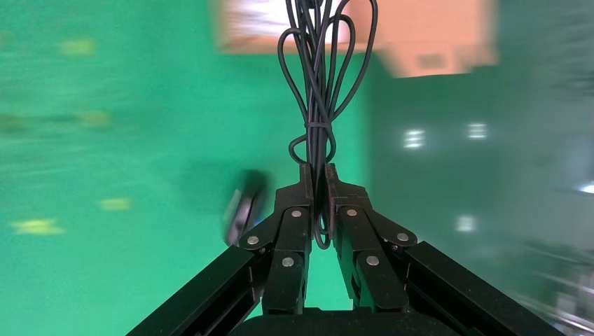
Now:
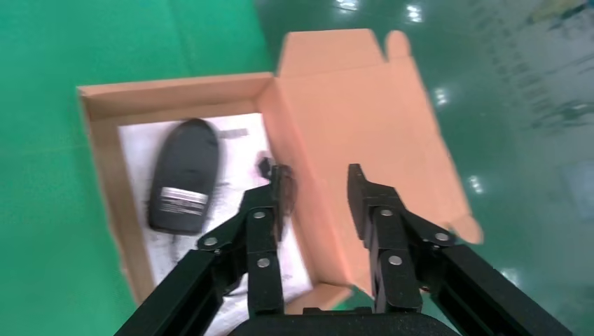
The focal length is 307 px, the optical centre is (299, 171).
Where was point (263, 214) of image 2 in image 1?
on the gripper
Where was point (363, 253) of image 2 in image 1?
[397, 37]
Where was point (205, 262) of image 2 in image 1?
on the gripper
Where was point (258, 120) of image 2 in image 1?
out of view
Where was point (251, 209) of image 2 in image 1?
on the gripper
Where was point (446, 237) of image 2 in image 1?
on the gripper
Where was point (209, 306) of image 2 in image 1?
on the gripper
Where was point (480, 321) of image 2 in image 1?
on the gripper
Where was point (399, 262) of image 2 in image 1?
on the gripper
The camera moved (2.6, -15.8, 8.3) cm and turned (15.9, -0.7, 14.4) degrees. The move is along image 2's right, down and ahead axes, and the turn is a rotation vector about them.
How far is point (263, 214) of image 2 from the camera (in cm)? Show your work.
Match in image 1: it moves with the camera, so can't triangulate
Estimated depth ≈ 11.7 cm
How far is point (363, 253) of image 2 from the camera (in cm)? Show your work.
Match in image 1: (397, 37)
Lens distortion: small
Corrected for the turn = (397, 37) rotated by (-15.9, 0.7, -14.4) degrees = (369, 110)
Shift in y = 110 − 253 = -143 px
Pixels from centre = 110 − 171 = -61 px
Depth = (focal length × move down − pixels from centre × move ahead) / shift = (307 × (-15.8) − (-61) × 8.3) / (-143) = (-4850.6 − (-506.3)) / (-143) = -4344.3 / (-143) = 30.4 cm
